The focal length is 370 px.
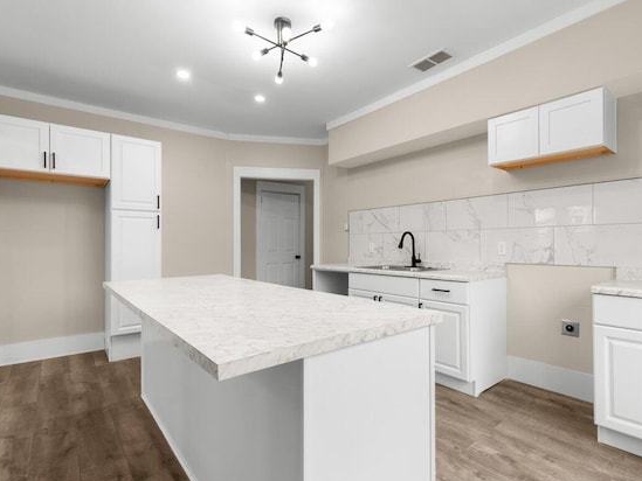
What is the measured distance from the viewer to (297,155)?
4999 millimetres

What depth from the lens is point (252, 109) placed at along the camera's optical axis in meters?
3.96

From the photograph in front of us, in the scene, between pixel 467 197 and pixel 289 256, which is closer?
pixel 467 197

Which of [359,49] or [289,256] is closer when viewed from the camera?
[359,49]

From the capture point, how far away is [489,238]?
9.99 ft

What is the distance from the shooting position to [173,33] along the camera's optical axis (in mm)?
2547

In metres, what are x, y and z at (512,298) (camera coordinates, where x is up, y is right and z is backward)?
(-0.47, 1.56, -2.90)

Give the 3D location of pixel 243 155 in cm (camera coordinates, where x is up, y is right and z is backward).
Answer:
(112, -101, -489)

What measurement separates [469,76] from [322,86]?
1284 mm

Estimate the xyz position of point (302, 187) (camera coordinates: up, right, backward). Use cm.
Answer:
(89, -30, -613)

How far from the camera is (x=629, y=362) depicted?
5.89 ft

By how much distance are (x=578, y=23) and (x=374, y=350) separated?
2496 mm

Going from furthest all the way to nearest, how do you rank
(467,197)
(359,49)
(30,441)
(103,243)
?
(103,243) → (467,197) → (359,49) → (30,441)

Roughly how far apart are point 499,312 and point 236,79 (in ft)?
9.82

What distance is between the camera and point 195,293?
179cm

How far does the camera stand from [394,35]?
99.0 inches

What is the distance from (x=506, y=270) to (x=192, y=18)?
2941mm

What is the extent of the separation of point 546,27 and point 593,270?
1.67 metres

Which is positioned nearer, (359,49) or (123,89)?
(359,49)

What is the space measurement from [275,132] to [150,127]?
145cm

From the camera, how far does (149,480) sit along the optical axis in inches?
70.6

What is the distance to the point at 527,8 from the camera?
7.23 ft

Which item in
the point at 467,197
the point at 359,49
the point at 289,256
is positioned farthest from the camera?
the point at 289,256
